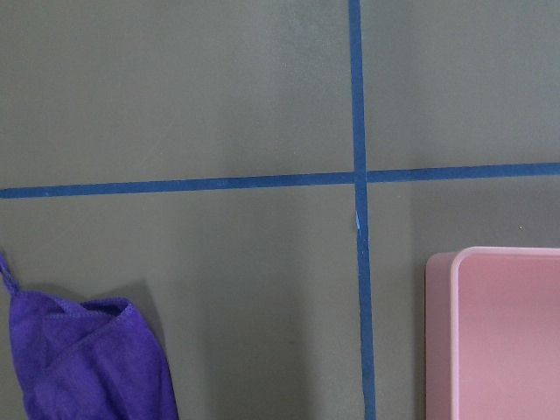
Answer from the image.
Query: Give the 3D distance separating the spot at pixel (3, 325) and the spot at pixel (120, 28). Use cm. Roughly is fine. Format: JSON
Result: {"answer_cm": 30}
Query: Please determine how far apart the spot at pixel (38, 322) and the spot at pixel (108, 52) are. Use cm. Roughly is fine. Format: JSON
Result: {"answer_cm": 26}
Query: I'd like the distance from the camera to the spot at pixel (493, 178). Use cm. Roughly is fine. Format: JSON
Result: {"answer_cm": 34}
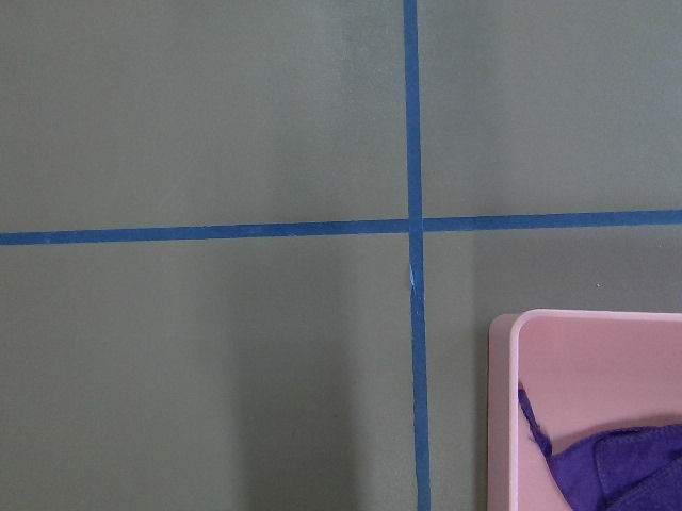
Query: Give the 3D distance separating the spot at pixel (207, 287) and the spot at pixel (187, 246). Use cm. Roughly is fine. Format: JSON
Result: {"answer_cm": 4}
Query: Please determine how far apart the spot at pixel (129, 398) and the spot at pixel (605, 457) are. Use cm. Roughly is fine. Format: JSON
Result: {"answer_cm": 35}
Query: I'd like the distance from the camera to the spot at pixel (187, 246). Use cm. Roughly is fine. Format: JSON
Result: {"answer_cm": 38}
